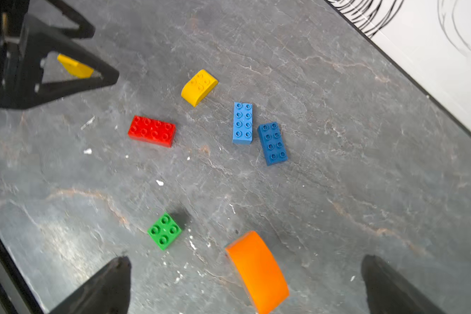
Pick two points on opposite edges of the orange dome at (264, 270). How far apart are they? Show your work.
Real size ≈ 3.3 cm
Edges: (243, 281), (278, 264)
Size in pixels = √((278 - 243)² + (281 - 264)²) = 39 px
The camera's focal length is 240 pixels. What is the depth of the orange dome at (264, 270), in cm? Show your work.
Depth = focal length · real size / size in pixels = 240 · 3.3 / 39 = 20.3 cm
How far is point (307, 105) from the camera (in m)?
0.45
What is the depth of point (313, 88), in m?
0.47
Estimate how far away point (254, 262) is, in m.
0.21
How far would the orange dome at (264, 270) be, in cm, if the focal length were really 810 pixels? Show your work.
Depth = focal length · real size / size in pixels = 810 · 3.3 / 39 = 68.5 cm
